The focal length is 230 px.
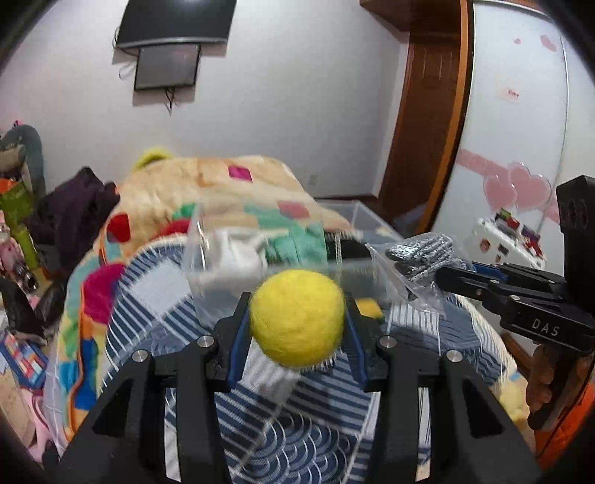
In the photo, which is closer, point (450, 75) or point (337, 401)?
point (337, 401)

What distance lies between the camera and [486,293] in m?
0.112

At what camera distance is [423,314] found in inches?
10.39

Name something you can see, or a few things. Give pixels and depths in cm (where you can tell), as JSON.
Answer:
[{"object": "yellow sponge", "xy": [367, 308], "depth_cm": 21.6}, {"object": "blue patterned tablecloth", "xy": [283, 443]}, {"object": "wooden door", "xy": [431, 112], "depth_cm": 157.2}, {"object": "white cloth", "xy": [238, 253], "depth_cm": 23.3}, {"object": "yellow felt ball", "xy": [296, 322], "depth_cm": 9.0}, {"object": "clear plastic bin", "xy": [275, 257]}]

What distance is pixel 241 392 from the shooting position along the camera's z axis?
0.158 meters

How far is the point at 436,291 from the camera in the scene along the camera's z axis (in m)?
0.146

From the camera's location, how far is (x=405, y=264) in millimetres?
153

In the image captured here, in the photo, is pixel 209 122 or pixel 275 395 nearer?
pixel 275 395

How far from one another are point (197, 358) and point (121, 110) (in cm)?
157.5

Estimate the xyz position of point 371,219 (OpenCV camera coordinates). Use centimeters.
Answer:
(11.0, -3.1, 33.0)

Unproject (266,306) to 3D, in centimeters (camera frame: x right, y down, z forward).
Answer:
(-1.4, 2.8, 9.5)

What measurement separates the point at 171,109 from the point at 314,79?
1054 millimetres

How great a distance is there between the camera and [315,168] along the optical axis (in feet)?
6.253

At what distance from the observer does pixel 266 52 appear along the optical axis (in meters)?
1.158

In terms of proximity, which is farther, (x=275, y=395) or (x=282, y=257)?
(x=282, y=257)

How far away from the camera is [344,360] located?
198mm

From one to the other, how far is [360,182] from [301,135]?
906 mm

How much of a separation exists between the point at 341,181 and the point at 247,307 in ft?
7.155
